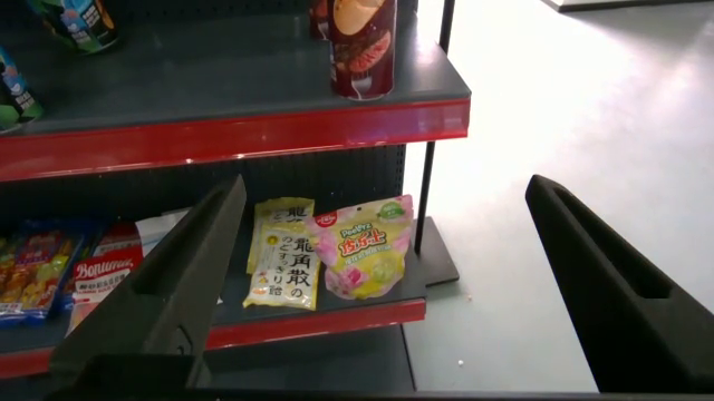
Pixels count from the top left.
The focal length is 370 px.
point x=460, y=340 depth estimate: 1.130 metres
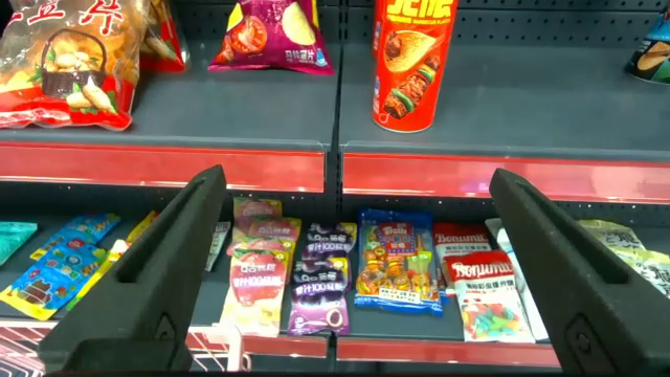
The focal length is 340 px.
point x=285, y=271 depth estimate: 0.663 metres
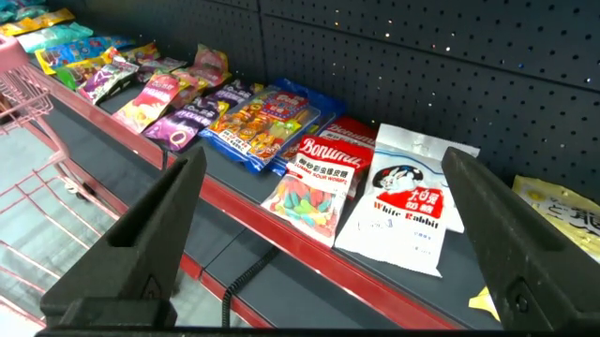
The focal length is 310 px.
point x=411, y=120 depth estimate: 0.582 metres
